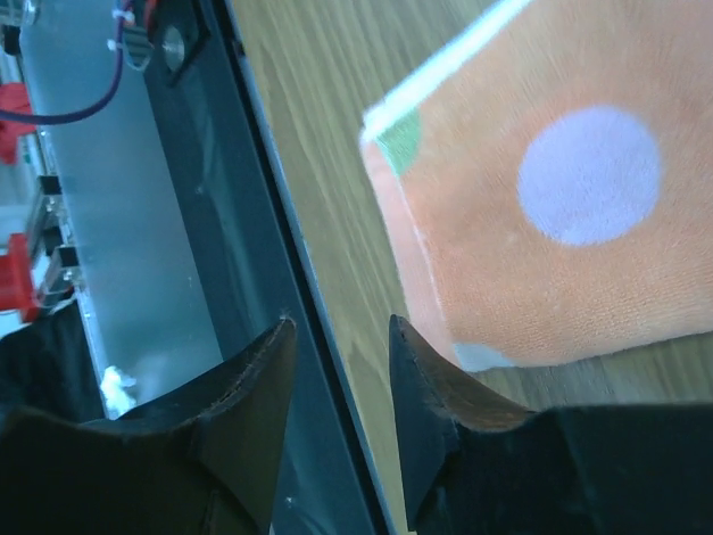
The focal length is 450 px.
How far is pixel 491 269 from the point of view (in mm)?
183

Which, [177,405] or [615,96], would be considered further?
[615,96]

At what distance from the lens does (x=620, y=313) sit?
150mm

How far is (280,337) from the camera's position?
12.3cm

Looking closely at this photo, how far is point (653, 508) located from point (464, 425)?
0.107 feet

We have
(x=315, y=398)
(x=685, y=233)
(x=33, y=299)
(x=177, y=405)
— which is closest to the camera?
(x=177, y=405)

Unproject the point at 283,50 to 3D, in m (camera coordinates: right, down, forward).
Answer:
(-0.042, -0.124, 0.257)

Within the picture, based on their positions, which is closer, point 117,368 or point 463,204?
point 463,204

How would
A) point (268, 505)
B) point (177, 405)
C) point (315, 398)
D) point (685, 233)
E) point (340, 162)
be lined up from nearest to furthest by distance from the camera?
point (177, 405), point (268, 505), point (685, 233), point (340, 162), point (315, 398)

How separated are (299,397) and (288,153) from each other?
15.7 centimetres

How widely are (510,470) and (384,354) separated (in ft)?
0.633

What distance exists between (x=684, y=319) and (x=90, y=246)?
666 millimetres

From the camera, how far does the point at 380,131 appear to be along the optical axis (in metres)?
0.213

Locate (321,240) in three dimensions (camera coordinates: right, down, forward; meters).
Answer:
(-0.020, -0.015, 0.260)

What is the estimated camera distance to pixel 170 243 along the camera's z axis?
1.355 ft

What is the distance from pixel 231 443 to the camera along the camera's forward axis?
0.075 m

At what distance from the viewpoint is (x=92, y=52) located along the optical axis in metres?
0.495

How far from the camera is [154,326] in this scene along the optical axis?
47.5cm

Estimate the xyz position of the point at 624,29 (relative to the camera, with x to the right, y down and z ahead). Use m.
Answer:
(0.082, -0.073, 0.136)

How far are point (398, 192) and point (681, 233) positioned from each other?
0.113 m

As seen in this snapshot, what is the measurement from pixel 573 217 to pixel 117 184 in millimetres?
487

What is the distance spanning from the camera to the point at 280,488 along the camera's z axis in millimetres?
331
